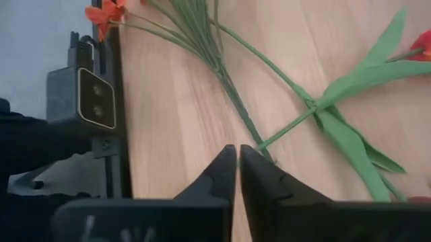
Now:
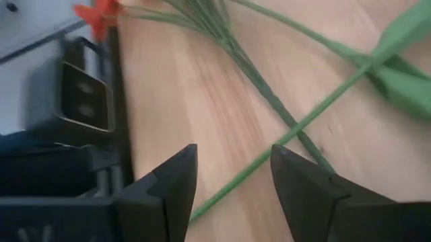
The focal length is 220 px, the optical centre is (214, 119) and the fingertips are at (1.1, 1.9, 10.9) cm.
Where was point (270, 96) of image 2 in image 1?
[246, 118]
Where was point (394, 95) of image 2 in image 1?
[326, 132]
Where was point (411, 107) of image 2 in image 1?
[335, 142]
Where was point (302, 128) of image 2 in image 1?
[265, 145]
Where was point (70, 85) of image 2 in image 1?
[87, 89]
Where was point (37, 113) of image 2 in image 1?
[61, 111]
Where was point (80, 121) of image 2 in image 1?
[94, 120]
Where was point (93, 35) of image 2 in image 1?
[97, 34]
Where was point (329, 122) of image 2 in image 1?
[284, 143]
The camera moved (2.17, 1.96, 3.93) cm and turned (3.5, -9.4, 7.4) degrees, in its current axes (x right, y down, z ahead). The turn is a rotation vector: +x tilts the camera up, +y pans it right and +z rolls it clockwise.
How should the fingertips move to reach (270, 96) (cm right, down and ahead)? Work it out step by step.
Same point in image 1: (246, 118)
Lens distortion: small
Corrected for the turn = (246, 118) rotated by (-3.5, 9.4, -7.4) degrees = (285, 125)
Parallax in y = 125 - 96 = 29 px
Pixels from centre = 125 - 119 = 6 px
Depth = (focal length × move down - pixels from centre × move ahead) / parallax = (220 × 1.96 - 6 × 3.93) / 29 = (431.2 - 23.58) / 29 = 407.62 / 29 = 14.1 cm
Right of the camera = (x - centre x) × depth / focal length = (270 - 214) × 14.1 / 220 = 3.6 cm
Down from the camera = (y - centre y) × depth / focal length = (96 - 119) × 14.1 / 220 = -1.5 cm
From the fingertips = (right, down, depth) - fingertips = (3.6, -1.5, 14.1) - (1.1, 1.9, 10.9) = (2.5, -3.4, 3.2) cm
Would closing now pinch that exact spot? no
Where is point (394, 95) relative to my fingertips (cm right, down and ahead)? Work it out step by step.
Same point in image 1: (326, 132)
Lens distortion: small
Corrected for the turn = (326, 132) rotated by (-3.5, 9.4, -7.4) degrees = (378, 129)
Parallax in y = 129 - 95 = 34 px
Pixels from centre = 129 - 119 = 10 px
Depth = (focal length × move down - pixels from centre × move ahead) / parallax = (220 × 1.96 - 10 × 3.93) / 34 = (431.2 - 39.3) / 34 = 391.9 / 34 = 11.5 cm
Right of the camera = (x - centre x) × depth / focal length = (394 - 214) × 11.5 / 220 = 9.4 cm
Down from the camera = (y - centre y) × depth / focal length = (95 - 119) × 11.5 / 220 = -1.3 cm
From the fingertips = (right, down, depth) - fingertips = (9.4, -1.3, 11.5) - (1.1, 1.9, 10.9) = (8.3, -3.2, 0.6) cm
Would closing now pinch that exact spot? no
